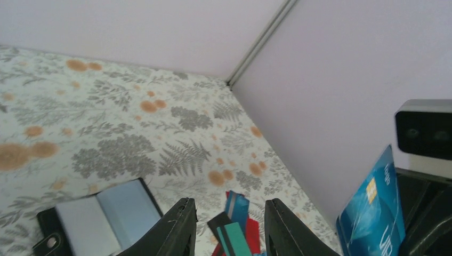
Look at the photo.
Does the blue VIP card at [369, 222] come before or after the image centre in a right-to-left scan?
before
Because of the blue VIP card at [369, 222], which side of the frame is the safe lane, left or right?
left
